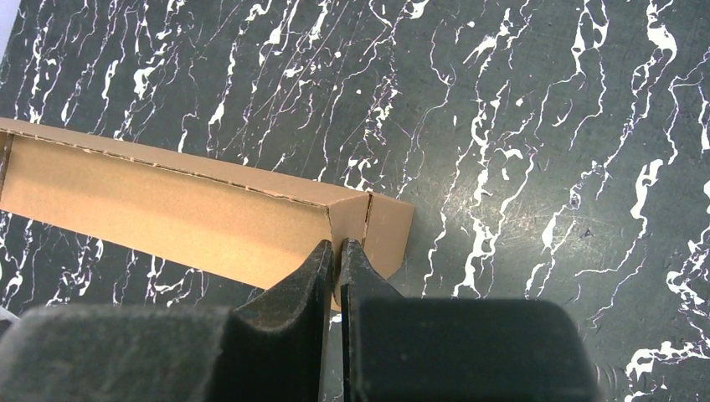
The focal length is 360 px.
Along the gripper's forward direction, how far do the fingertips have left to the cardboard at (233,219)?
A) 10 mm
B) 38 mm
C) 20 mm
B) 38 mm
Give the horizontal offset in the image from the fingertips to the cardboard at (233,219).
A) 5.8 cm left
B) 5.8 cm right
A) 5.8 cm left
